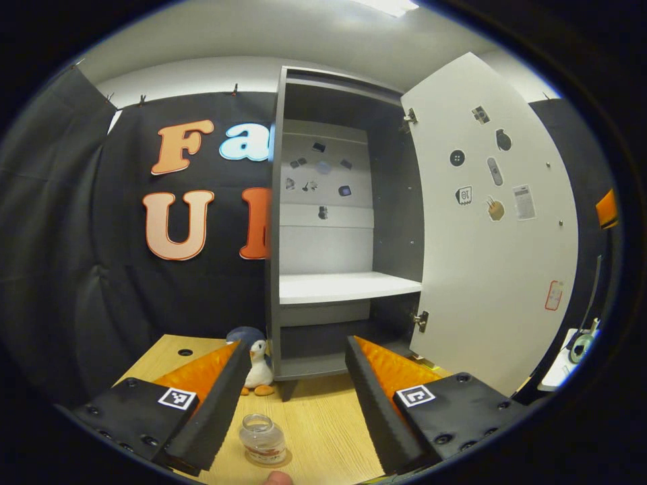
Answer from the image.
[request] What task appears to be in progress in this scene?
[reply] The gripper appears to be positioned to manipulate items on the table in front of an open cabinet, though the exact task is not certain.
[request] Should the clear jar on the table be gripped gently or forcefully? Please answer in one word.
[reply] Gently
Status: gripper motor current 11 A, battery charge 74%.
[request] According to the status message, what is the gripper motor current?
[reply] The gripper motor current is 11 A.
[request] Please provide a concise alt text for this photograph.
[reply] A wide-angle view from a gripper shows an open cabinet on a wooden surface, with large colourful letters on a dark curtain behind it.
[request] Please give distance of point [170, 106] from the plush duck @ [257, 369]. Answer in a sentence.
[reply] Point [170, 106] and the plush duck @ [257, 369] are 135.1 cm apart.
